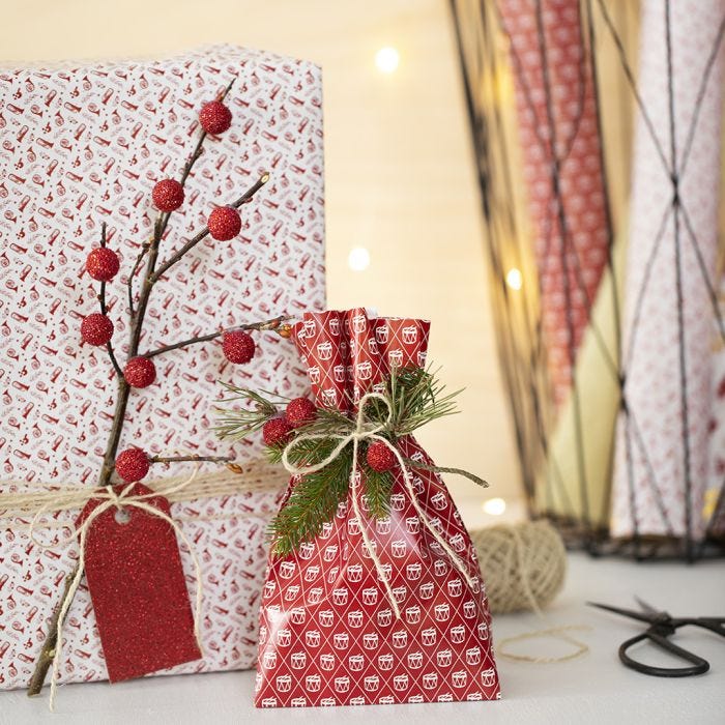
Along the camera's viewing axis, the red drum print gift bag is 683 mm out.
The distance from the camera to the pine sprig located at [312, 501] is 687 mm.
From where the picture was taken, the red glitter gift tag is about 718 mm away.
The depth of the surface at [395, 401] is 690 mm.
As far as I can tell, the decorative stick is 716 mm from the camera.
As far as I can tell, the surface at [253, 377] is 730 mm from the camera.
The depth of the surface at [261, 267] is 730 mm.
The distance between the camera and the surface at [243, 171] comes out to 727 mm.
